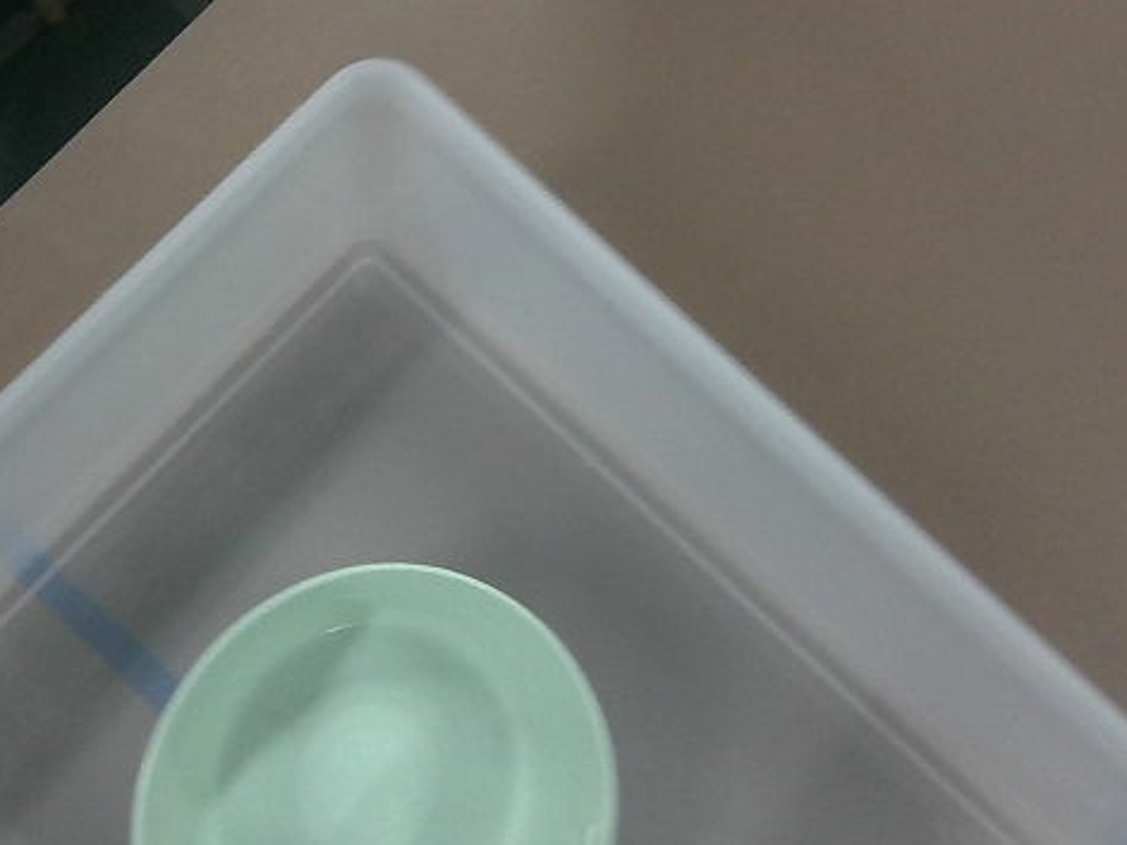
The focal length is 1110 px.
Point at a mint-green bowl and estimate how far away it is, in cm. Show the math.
Location: (386, 714)
Edges: (166, 712), (599, 712)
Apparent size = 599 - 166 = 433 px
Physical size ≈ 12.1 cm
Distance = focal length · physical size / apparent size = 1110 · 12.1 / 433 = 31.0 cm
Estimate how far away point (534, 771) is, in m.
0.320
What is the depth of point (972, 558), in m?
0.348
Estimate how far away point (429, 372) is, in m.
0.348
